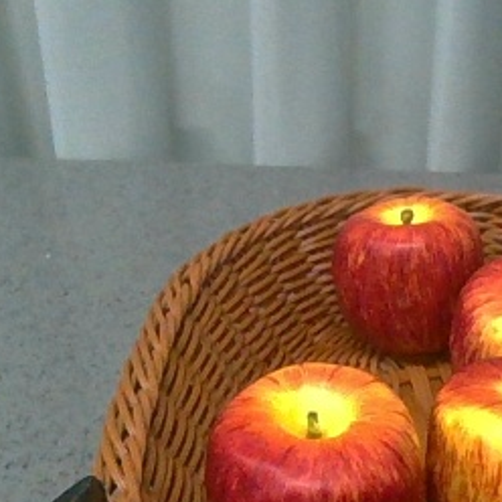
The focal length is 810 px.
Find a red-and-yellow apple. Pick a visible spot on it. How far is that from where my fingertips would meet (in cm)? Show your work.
Where the fingertips would meet: at (433, 486), depth ≈ 10.2 cm
Red-and-yellow apple: at (405, 258), depth ≈ 34.3 cm
Forward = object depth - fingertip depth = 34.3 - 10.2 = 24.1 cm
Right of the fingertips ≈ 0.9 cm
Down from the fingertips ≈ -4.6 cm
Total distance = sqrt(forward^2 + right^2 + down^2) = sqrt(24.1^2 + 0.9^2 + (-4.6)^2) = 24.6 cm
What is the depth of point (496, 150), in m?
0.672
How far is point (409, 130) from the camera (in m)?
0.673
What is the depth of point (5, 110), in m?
0.695
